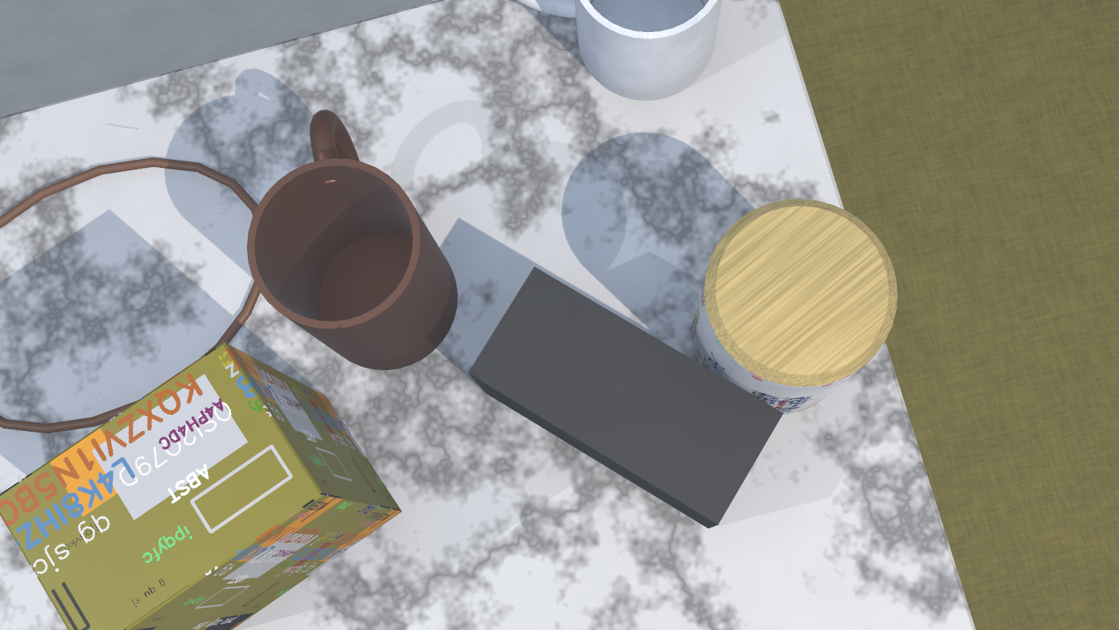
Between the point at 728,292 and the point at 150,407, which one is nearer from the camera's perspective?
the point at 150,407

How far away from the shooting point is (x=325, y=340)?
544 millimetres

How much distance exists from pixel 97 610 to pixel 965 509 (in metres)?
1.245

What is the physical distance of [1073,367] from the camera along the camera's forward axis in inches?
60.65

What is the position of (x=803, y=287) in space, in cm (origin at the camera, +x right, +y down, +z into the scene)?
(9.4, -1.1, 50.5)

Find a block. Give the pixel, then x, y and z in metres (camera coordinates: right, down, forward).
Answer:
(624, 398), at (0.027, 0.034, 0.542)

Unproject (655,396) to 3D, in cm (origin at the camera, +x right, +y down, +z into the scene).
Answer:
(4.0, 3.3, 54.2)

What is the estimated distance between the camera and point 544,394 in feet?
1.786

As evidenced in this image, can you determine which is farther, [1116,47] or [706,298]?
[1116,47]

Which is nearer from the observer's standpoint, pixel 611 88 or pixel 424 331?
pixel 424 331

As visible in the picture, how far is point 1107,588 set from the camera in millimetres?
1493

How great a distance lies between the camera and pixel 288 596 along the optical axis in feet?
1.980

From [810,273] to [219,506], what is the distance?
0.234m

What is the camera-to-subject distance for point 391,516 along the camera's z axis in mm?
600

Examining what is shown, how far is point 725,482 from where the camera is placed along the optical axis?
1.752ft

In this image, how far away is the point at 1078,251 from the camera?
61.61 inches

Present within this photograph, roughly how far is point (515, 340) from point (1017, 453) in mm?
1130

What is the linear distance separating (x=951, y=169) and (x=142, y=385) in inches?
47.02
